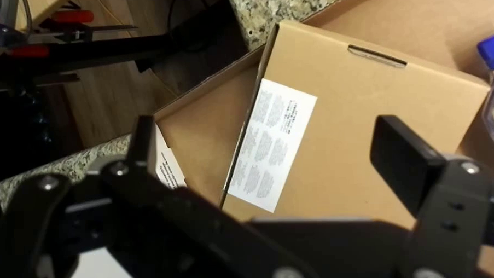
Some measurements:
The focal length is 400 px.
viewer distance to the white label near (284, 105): 0.359 m
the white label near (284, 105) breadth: 0.050 m
